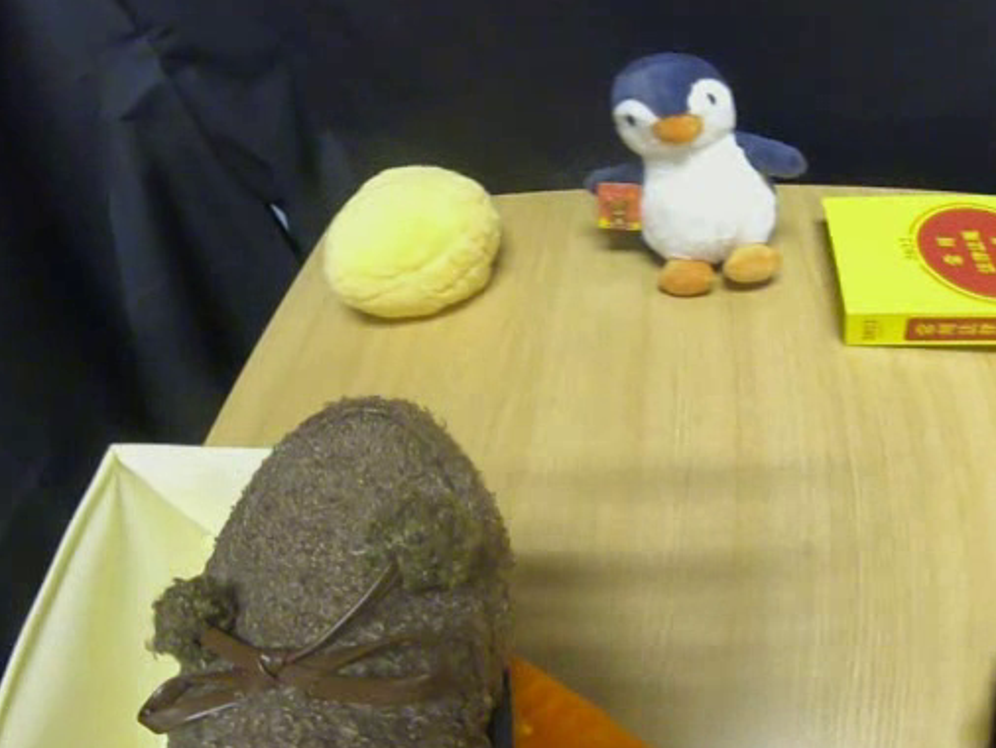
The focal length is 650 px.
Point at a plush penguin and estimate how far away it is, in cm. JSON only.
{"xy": [701, 174], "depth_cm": 48.5}
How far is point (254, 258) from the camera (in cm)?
103.5
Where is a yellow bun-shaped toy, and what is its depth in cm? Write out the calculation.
Position in the image: (414, 243)
Opposite edges: (325, 242), (500, 242)
Apparent size = 500 - 325 = 175 px
Physical size ≈ 16.1 cm
Depth = focal length · physical size / apparent size = 650 · 16.1 / 175 = 59.8 cm
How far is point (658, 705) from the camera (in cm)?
33.8
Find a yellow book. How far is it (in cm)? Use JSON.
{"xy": [965, 266], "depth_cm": 41.4}
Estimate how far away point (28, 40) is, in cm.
58.8
